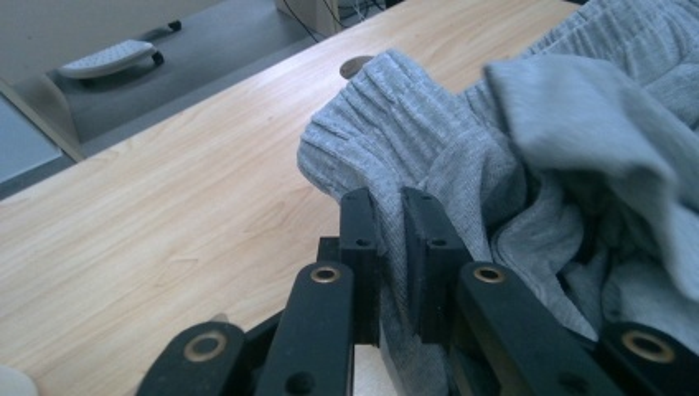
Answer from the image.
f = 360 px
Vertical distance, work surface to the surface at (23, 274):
0 cm
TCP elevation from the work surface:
12 cm
